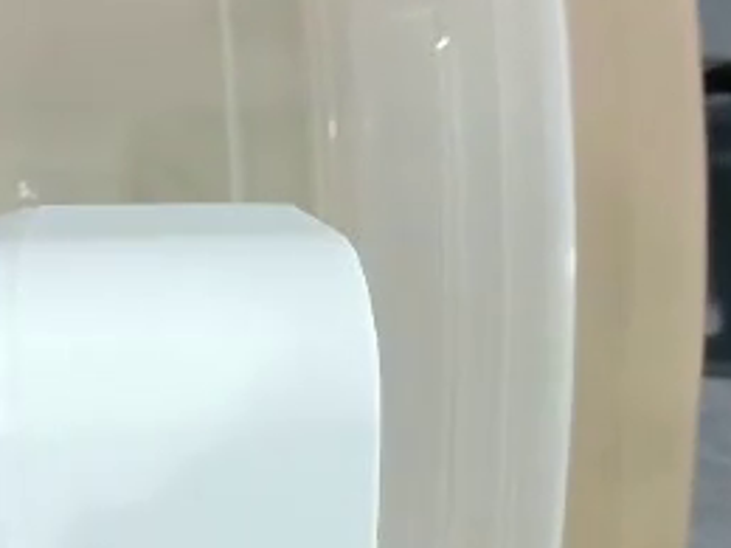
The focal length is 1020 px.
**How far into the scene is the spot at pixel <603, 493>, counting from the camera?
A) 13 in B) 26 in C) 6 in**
A

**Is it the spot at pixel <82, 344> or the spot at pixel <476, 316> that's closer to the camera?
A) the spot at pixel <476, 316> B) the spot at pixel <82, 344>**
B

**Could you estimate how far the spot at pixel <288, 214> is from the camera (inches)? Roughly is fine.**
5 in

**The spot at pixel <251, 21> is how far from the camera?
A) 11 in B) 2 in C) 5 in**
A

